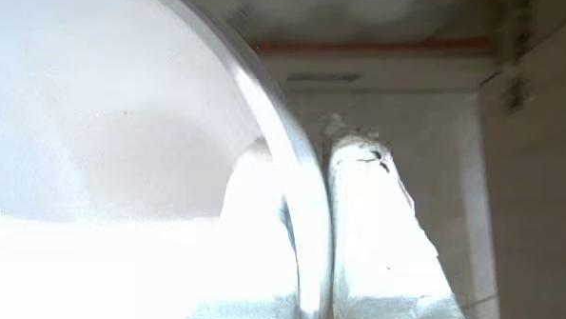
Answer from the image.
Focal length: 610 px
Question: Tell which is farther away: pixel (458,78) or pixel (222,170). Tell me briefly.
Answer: Probably pixel (458,78).

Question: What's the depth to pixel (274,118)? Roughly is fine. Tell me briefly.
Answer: Close to 0.10 metres.

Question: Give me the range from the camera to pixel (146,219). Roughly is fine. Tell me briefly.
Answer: Roughly 0.16 metres.

